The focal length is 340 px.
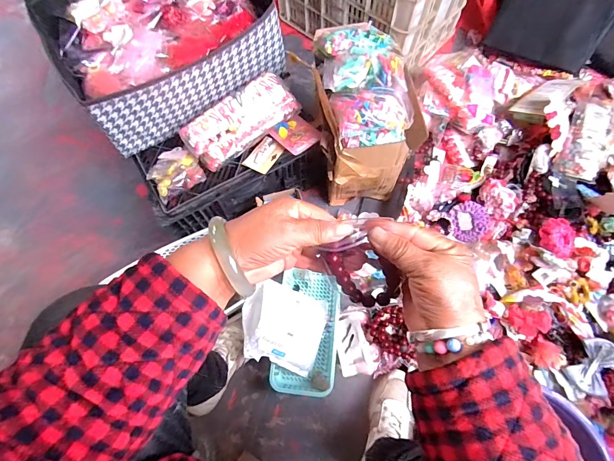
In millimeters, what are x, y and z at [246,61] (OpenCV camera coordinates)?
(-119, -330, 656)

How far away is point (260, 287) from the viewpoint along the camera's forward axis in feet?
2.309

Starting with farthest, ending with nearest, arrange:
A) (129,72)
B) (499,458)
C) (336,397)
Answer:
(336,397), (129,72), (499,458)

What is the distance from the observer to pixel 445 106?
89.1 centimetres

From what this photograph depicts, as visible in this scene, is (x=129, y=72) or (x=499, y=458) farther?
(x=129, y=72)

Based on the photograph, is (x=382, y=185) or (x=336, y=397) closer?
(x=336, y=397)

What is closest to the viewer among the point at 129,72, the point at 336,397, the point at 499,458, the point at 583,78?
the point at 499,458

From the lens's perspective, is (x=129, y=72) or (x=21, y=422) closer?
(x=21, y=422)

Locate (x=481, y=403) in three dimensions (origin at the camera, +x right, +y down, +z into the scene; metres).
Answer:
(0.118, 0.117, 0.227)

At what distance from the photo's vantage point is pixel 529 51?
0.967 m

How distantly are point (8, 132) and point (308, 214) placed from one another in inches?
48.66

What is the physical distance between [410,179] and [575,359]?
513 millimetres

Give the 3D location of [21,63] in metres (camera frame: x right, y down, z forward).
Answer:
(-0.967, -0.566, 1.139)

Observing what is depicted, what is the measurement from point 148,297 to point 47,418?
98 millimetres

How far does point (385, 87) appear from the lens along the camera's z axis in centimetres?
61.3

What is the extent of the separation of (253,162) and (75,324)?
50.3 cm

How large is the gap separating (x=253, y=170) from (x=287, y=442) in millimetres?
560

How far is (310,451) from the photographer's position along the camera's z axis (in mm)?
675

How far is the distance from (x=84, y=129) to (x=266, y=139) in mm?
609

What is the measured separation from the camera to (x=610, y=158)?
2.673 ft

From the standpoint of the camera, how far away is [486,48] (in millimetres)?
1042

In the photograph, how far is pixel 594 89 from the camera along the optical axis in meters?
0.969

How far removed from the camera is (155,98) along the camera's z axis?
596 millimetres
